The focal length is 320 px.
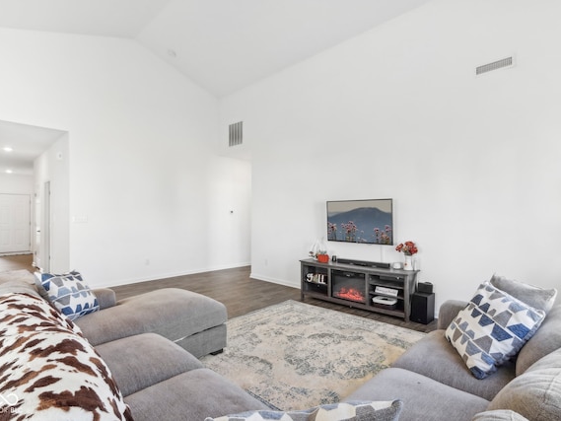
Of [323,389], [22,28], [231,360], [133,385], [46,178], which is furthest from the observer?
[46,178]

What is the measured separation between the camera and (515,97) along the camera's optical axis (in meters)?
3.17

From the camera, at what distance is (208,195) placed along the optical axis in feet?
22.7

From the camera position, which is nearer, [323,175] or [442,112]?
[442,112]

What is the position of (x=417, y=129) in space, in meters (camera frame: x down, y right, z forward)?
(-1.01, 1.71, 3.88)

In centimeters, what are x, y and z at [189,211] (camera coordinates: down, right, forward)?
(2, -187, 661)

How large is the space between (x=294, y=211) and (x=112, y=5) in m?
4.01

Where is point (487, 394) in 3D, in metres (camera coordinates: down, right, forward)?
(0.84, 0.95, 1.41)

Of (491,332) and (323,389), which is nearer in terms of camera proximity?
(491,332)

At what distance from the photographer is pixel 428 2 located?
3.70 metres

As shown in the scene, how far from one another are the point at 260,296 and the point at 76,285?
2.73 meters

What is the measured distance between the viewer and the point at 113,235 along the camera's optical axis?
5.63 metres

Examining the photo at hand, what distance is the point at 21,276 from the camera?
2381 mm

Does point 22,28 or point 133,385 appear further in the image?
point 22,28

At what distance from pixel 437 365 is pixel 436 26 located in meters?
3.77

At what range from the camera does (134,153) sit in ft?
19.3

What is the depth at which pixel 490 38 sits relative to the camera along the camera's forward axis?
130 inches

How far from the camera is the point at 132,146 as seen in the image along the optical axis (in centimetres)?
586

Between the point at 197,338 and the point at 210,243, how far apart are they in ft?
14.3

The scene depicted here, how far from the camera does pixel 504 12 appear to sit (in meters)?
3.20

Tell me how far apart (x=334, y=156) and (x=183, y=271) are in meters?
3.86

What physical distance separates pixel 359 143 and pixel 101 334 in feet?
12.3

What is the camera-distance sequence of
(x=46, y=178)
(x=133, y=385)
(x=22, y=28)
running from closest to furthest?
(x=133, y=385) < (x=22, y=28) < (x=46, y=178)
